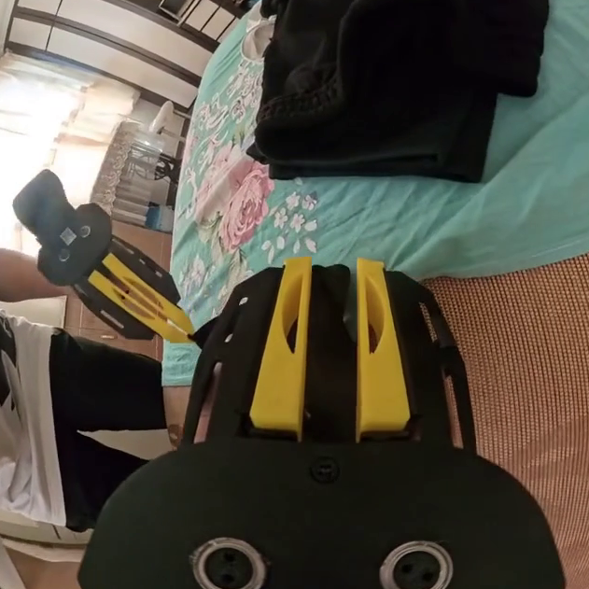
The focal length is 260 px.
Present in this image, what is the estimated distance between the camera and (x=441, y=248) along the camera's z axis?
5.11 inches

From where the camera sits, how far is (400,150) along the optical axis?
13.3 cm

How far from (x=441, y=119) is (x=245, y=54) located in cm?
43.7

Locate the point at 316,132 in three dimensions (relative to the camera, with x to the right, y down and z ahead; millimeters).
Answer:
(14, -113, 160)

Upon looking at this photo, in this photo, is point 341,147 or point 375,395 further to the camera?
point 341,147

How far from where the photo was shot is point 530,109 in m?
0.097

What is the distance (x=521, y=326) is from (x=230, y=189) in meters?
0.352

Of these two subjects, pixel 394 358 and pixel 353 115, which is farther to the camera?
pixel 353 115

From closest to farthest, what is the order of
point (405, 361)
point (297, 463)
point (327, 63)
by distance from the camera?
point (297, 463) → point (405, 361) → point (327, 63)

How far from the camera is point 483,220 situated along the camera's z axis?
111mm

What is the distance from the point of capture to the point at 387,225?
6.80 inches

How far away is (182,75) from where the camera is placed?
7.288 ft

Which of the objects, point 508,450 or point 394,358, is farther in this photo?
point 508,450

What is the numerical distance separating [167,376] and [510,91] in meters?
0.521

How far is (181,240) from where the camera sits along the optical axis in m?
0.451

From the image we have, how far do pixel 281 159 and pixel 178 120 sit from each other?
3376mm

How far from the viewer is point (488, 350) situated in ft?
0.394

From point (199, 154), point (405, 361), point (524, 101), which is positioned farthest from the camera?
point (199, 154)

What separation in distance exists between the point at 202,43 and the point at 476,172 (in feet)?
10.946

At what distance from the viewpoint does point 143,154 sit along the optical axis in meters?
1.916

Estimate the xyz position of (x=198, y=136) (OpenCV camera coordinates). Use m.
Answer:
(-0.230, -0.353, 0.513)

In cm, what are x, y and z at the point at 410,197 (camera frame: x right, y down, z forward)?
(8.1, -6.7, 16.3)

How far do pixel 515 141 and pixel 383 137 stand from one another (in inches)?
3.54
